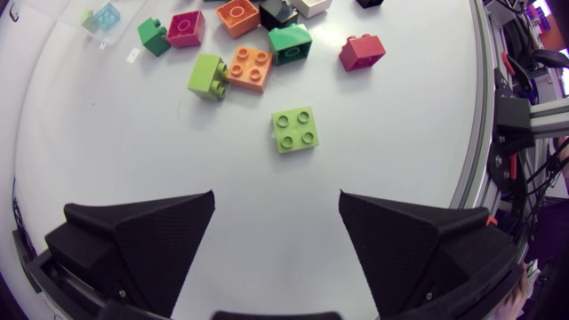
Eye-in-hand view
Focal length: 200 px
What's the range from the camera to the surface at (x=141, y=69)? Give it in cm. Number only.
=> 17.6
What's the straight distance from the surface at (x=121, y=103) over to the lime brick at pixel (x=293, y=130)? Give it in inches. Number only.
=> 7.6
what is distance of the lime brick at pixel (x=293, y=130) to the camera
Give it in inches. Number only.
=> 6.0
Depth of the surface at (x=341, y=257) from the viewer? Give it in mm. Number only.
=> 167
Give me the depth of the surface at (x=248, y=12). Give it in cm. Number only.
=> 16.7
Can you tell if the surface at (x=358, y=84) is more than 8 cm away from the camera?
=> Yes
